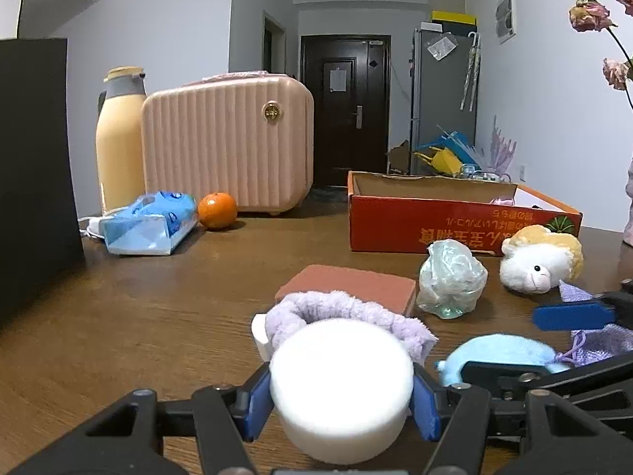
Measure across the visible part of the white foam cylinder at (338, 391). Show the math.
Physical size: about 5.2 cm
Edge pixels: (270, 391), (412, 391)
Apparent size = 412 - 270 = 142 px
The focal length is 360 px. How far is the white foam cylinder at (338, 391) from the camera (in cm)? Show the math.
Depth = focal length * physical size / apparent size = 360 * 5.2 / 142 = 13.2 cm
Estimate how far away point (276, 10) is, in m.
3.134
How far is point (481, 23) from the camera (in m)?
2.303
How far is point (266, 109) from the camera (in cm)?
52.2
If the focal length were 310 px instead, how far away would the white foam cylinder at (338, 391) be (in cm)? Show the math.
Depth = focal length * physical size / apparent size = 310 * 5.2 / 142 = 11.4 cm
